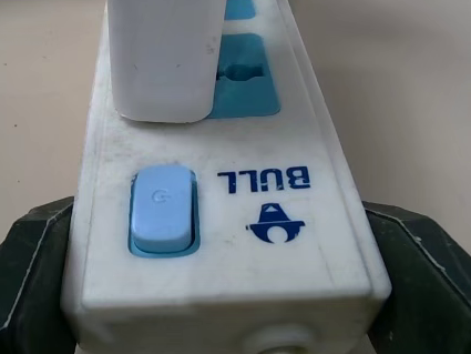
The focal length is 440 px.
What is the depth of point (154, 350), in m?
0.081
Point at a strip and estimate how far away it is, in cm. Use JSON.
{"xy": [206, 238], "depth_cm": 7.9}
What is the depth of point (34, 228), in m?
0.076
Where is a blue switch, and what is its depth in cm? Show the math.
Pixel: (161, 208)
Opposite edges: (130, 210), (196, 210)
Size in pixels = 196 − 130 = 66 px
Physical size ≈ 1.2 cm
Depth = focal length × physical size ÷ size in pixels = 440 × 1.2 ÷ 66 = 8.0 cm
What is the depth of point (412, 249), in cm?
7.1
